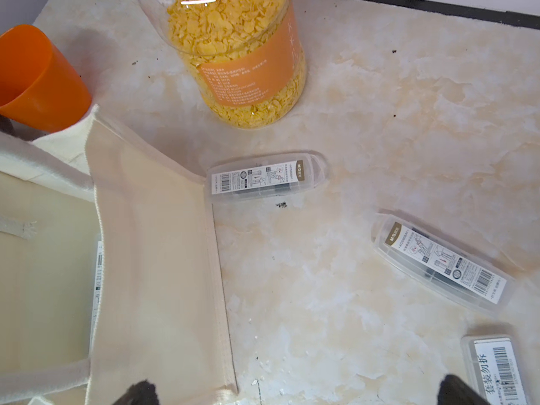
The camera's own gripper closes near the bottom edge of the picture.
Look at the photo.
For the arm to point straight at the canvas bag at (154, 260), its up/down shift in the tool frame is 4 cm down.
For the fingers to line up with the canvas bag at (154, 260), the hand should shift 12 cm to the left.
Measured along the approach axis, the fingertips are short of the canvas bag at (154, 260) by 15 cm.
